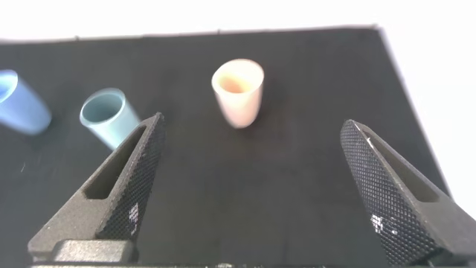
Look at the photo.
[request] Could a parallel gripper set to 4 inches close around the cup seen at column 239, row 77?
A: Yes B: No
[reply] A
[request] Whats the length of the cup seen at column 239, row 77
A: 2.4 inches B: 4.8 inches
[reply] B
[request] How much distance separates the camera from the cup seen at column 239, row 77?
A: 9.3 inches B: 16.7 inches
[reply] B
